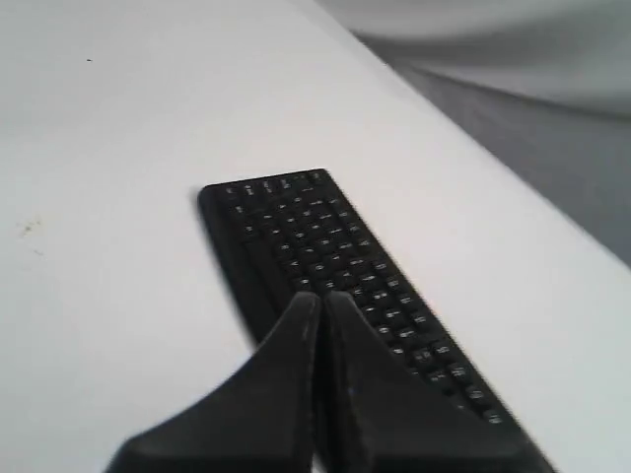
Q: If I'm looking through this camera, how far away is the keyboard at (286, 232)? Write numbers in words.
A: Forty-three centimetres
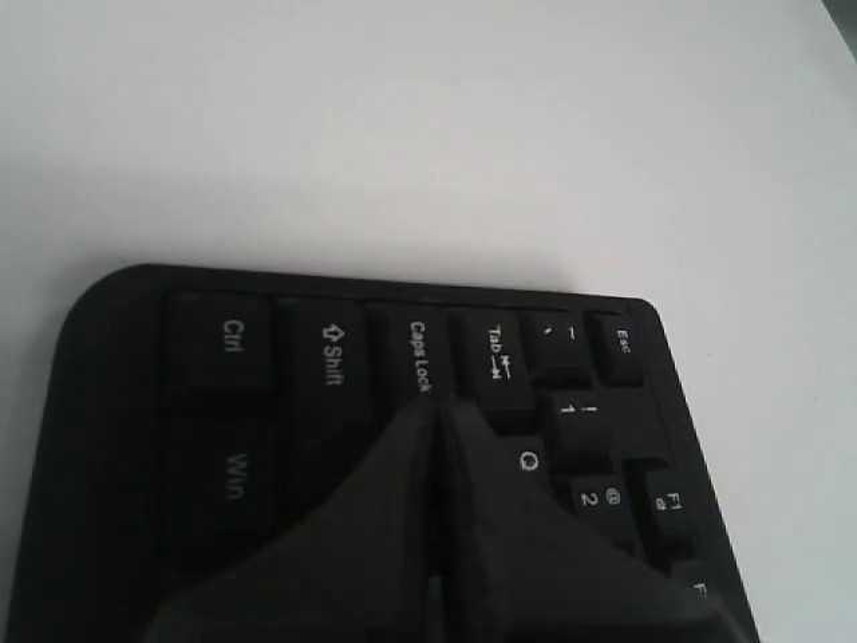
Q: If I'm looking through this camera, how far away is the key at (218, 331)? Write numbers in words.
A: Twelve centimetres
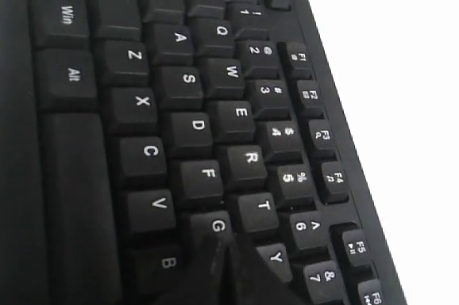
Q: If I'm looking through this camera, how far away is the key at (67, 85)? Write numbers in words.
A: Thirteen centimetres
